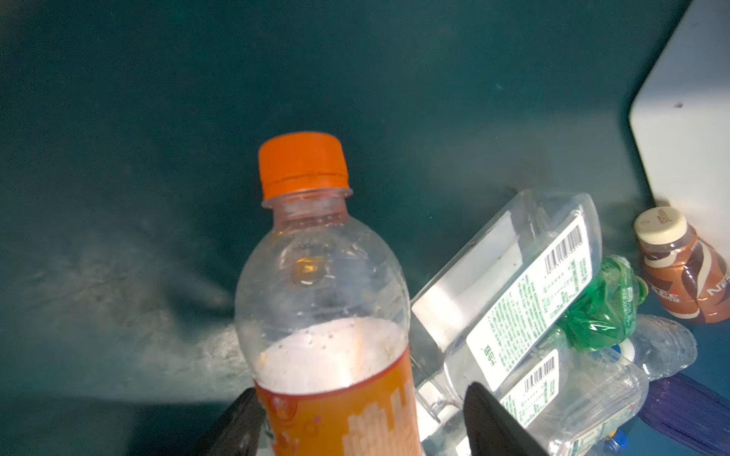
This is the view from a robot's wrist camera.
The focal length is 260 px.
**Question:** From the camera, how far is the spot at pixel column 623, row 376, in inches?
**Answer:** 7.9 in

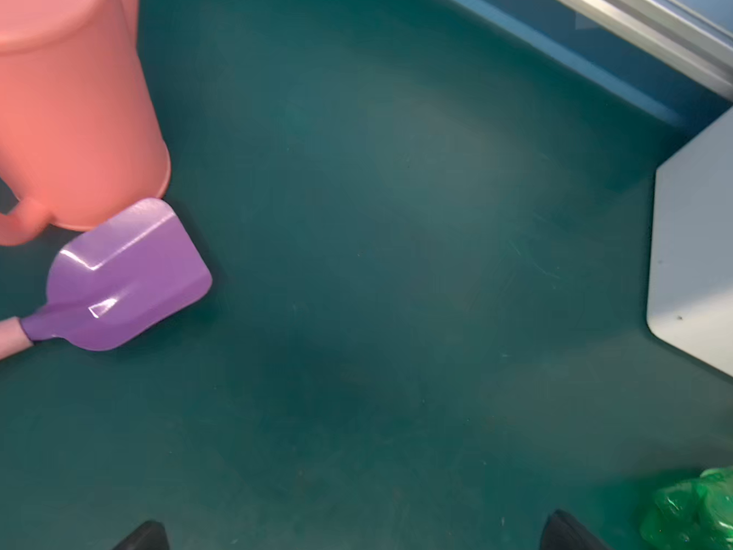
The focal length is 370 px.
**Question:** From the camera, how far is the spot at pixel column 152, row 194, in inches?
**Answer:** 9.4 in

